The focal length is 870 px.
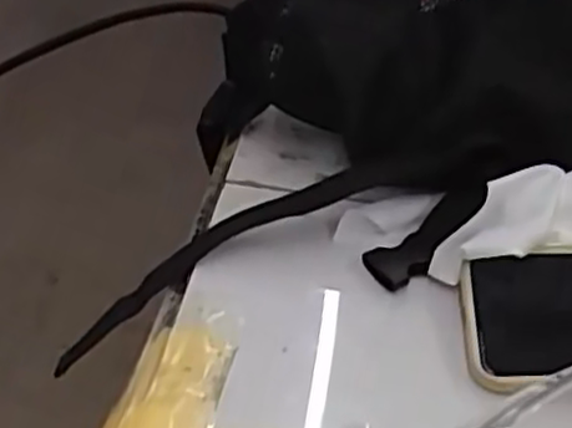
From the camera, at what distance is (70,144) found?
4.592 ft

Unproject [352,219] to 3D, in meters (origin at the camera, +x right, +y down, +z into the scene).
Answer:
(0.036, 0.003, 0.477)

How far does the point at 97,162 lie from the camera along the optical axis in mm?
1403

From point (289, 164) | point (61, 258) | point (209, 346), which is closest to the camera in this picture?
point (209, 346)

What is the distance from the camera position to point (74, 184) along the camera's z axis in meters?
1.437

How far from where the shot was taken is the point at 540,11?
1.523 feet

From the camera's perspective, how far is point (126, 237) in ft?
4.826

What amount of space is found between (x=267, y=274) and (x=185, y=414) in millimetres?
99

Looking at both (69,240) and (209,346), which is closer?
(209,346)

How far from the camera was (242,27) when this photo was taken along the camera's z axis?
530 millimetres

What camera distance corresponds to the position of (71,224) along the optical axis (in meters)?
1.484

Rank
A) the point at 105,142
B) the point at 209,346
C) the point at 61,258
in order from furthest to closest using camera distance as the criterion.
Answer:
1. the point at 61,258
2. the point at 105,142
3. the point at 209,346

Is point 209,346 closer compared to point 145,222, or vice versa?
point 209,346

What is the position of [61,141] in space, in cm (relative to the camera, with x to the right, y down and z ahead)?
(-35.1, -11.4, 139.8)

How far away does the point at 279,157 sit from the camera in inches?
20.59

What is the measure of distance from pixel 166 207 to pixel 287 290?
991 millimetres

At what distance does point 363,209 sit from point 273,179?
0.057m

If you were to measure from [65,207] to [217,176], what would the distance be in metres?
0.991

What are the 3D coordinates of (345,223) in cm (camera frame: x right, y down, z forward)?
(3.3, 0.5, 47.7)

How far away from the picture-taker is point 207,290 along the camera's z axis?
441 mm

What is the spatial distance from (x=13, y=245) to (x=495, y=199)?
1225 mm

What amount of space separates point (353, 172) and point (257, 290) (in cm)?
8.5
